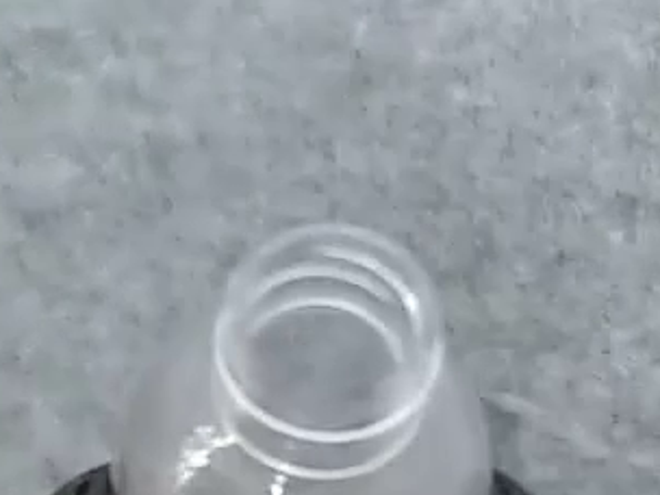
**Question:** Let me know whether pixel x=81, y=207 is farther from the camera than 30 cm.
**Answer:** No

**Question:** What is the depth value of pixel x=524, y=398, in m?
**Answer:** Somewhere near 0.223 m.

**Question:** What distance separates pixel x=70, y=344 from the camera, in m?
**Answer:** Roughly 0.208 m.

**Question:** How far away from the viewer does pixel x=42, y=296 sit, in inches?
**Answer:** About 8.4 in.

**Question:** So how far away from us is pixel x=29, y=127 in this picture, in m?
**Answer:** I'd say 0.231 m.

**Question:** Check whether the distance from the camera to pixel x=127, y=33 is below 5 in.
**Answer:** No

